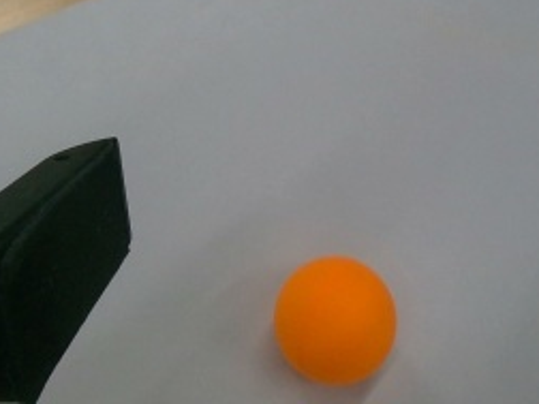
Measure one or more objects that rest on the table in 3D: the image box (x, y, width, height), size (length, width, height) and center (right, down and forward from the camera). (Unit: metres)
- orange ball: [274, 257, 122, 128]; [0.037, 0.033, 0.037]; [0.020, 0.042, 0.159] m

